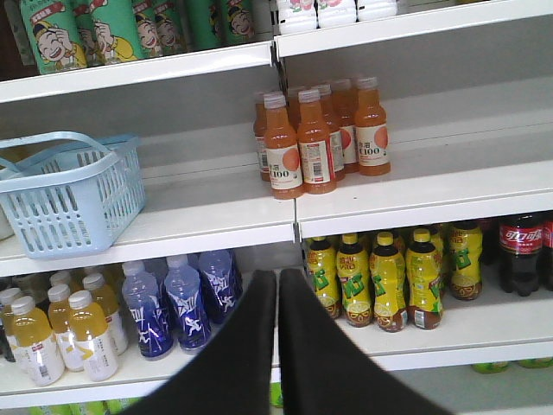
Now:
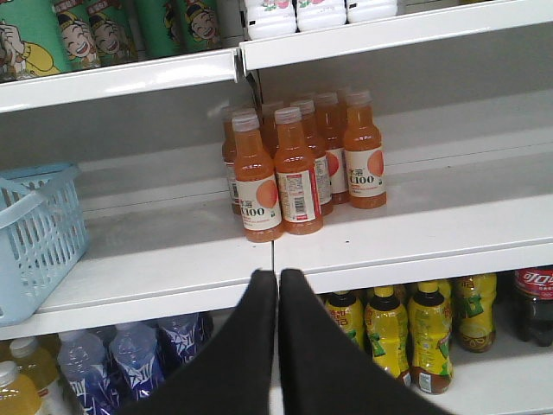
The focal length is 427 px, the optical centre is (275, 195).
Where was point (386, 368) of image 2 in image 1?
[387, 304]
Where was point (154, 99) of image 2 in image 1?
[197, 85]
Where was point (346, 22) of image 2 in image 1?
[357, 20]
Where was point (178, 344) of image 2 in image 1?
[216, 286]
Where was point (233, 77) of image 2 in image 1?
[269, 62]
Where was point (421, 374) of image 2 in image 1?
[415, 312]
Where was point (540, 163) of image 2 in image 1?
[525, 141]
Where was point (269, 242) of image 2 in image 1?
[291, 199]
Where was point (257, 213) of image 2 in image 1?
[283, 175]
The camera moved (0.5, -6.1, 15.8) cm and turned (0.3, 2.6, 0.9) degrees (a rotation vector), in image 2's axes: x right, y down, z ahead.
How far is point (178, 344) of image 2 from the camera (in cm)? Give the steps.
Match in image 1: (216, 286)
Lens distortion: small
With the camera's turn undone = (216, 286) rotated by (-0.3, -2.6, -0.9) degrees = (198, 290)
Shift in y = 290 - 344 = -54 px
Pixels from centre = 290 - 195 = 95 px
Depth = (focal length * move down - pixels from centre * move ahead) / shift = (427 * (-6.1) - 95 * 15.8) / (-54) = (-2604.7 - 1501) / (-54) = -4105.7 / (-54) = 76.0 cm
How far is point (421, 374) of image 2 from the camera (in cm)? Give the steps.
Match in image 1: (415, 312)
Lens distortion: small
With the camera's turn undone = (415, 312) rotated by (-0.3, -2.6, -0.9) degrees = (396, 311)
Shift in y = 311 - 374 = -63 px
Pixels from centre = 311 - 195 = 116 px
Depth = (focal length * move down - pixels from centre * move ahead) / shift = (427 * (-6.1) - 116 * 15.8) / (-63) = (-2604.7 - 1832.8) / (-63) = -4437.5 / (-63) = 70.4 cm
